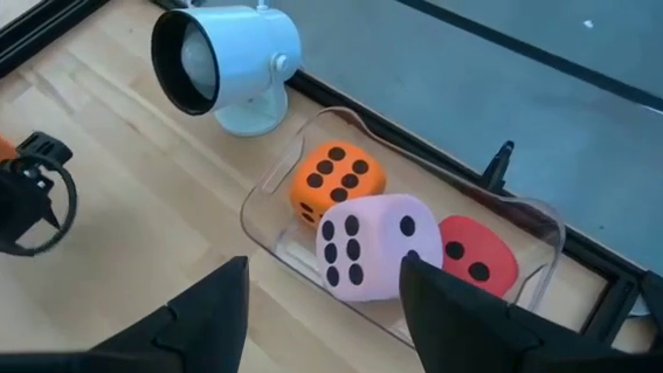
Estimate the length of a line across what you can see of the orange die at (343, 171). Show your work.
Physical span ~ 9.8 cm
Edges: (290, 198), (374, 156)
Apparent span = sqrt((374 - 290)**2 + (198 - 156)**2) = 94 px
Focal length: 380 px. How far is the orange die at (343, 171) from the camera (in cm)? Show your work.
Distance from the camera = focal length * physical span / apparent span = 380 * 9.8 / 94 = 39.6 cm
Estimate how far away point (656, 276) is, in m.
0.377
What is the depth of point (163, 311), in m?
0.072
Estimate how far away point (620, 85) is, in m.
1.526
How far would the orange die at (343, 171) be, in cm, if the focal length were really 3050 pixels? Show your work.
Distance from the camera = focal length * physical span / apparent span = 3050 * 9.8 / 94 = 318.0 cm
